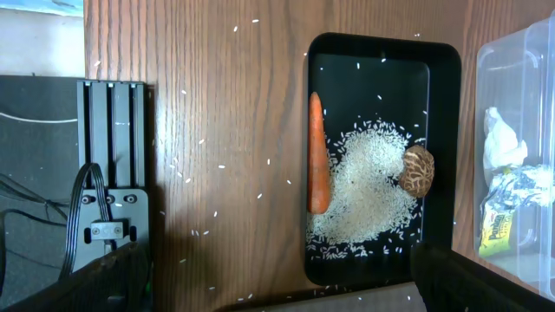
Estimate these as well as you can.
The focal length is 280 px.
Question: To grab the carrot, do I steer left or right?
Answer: Right.

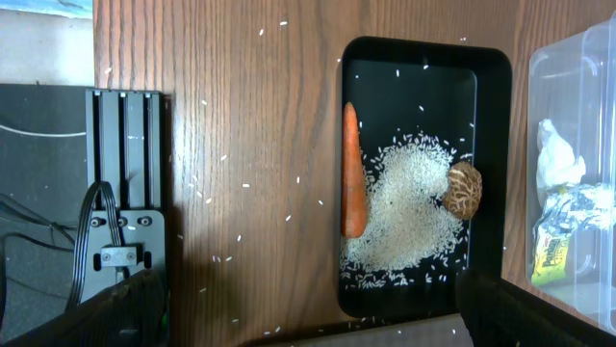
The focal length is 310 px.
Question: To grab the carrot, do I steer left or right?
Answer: Right.

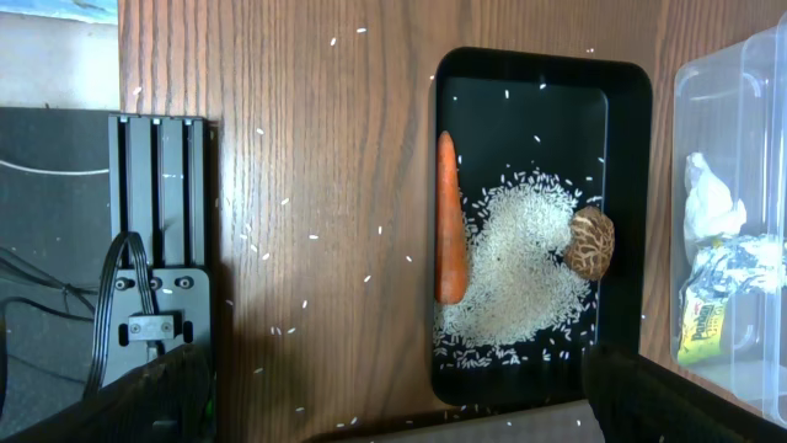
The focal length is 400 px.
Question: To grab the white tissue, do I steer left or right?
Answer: Right.

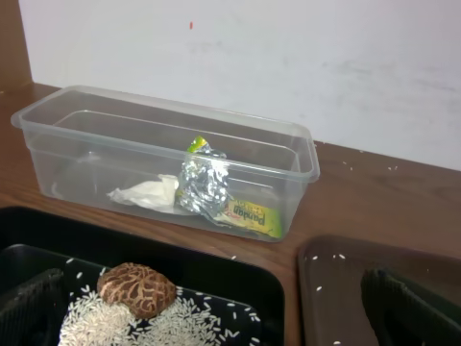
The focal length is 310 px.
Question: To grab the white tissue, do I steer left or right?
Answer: Left.

